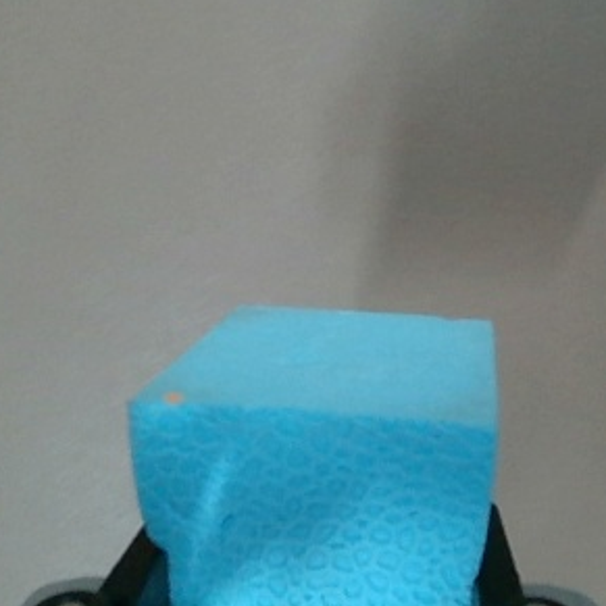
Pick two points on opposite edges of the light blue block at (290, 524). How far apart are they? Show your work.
Real size ≈ 5.5 cm
Endpoints: (144, 513), (483, 540)
Size in pixels = √((483 − 144)² + (540 − 513)²) = 340 px
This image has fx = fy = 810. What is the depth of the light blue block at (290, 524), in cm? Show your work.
Depth = focal length × real size / size in pixels = 810 × 5.5 / 340 = 13.1 cm
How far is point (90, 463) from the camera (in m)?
0.301
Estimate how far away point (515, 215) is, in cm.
28.0
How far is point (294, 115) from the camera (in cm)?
27.4
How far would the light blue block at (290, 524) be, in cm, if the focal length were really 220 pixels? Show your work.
Depth = focal length × real size / size in pixels = 220 × 5.5 / 340 = 3.6 cm
